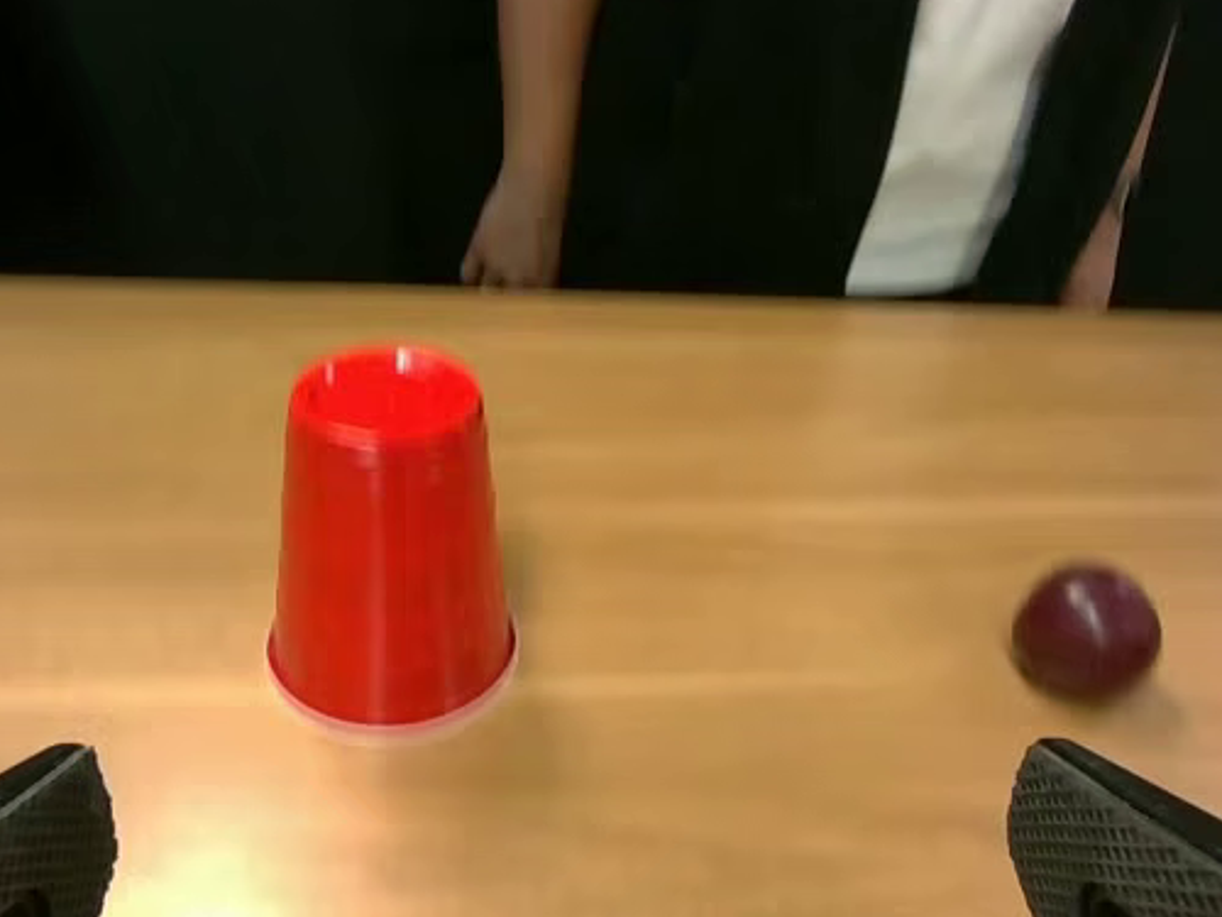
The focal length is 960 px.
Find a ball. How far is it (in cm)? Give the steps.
Position in the image: (1088, 629)
Edge pixels: (1086, 563), (1086, 698)
Apparent size = 698 - 563 = 135 px
Real size: about 5.1 cm
Depth = focal length * real size / apparent size = 960 * 5.1 / 135 = 36.3 cm
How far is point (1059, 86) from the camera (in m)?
0.668
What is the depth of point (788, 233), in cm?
69.9
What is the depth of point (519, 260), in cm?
69.2
